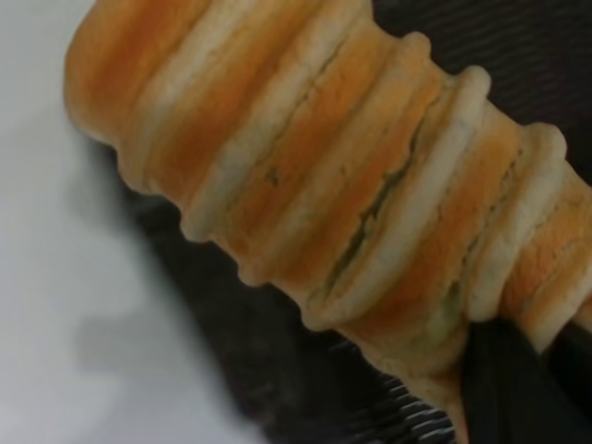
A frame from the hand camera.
Input: Tell me how far into the scene the point at [50, 384] sits, measured from the camera.
Output: 10.6 in
Input: is the camera less than 5 in away from the point at [41, 153]
Return a boolean.
Output: false
Input: Camera-to-point at [10, 69] range?
Output: 10.3 in
